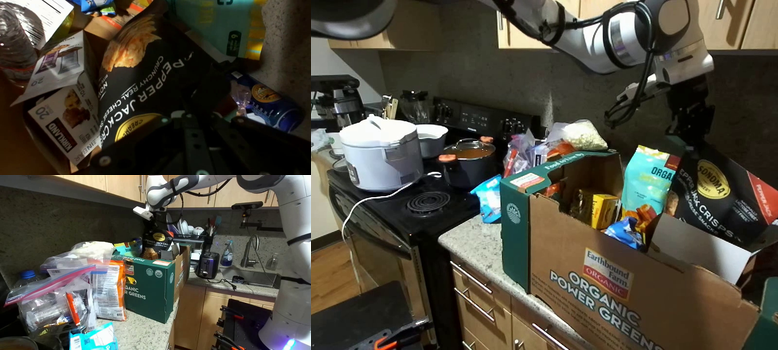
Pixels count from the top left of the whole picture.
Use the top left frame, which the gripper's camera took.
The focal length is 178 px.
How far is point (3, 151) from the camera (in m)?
0.267
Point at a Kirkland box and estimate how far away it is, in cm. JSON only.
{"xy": [67, 121], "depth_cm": 23.5}
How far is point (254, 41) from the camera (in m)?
0.257
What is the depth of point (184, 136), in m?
0.097
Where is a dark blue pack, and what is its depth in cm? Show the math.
Position in the image: (269, 102)
Endpoints: (257, 115), (271, 89)
Apparent size = sqrt((271 - 257)^2 + (115 - 89)^2) = 30 px
True size: about 9.4 cm
Distance from the camera = focal length * true size / apparent size = 178 * 9.4 / 30 = 55.8 cm
